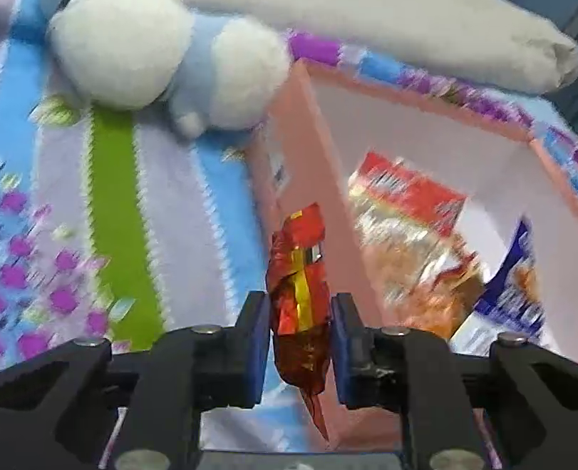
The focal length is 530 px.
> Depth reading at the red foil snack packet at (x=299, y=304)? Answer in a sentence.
It's roughly 146 millimetres from the lens.
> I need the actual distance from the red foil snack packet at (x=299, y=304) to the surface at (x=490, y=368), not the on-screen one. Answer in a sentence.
It's about 62 millimetres.
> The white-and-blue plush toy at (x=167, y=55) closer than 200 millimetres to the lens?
nope
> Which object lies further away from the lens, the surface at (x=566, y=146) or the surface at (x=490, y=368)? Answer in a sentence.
The surface at (x=566, y=146) is farther.
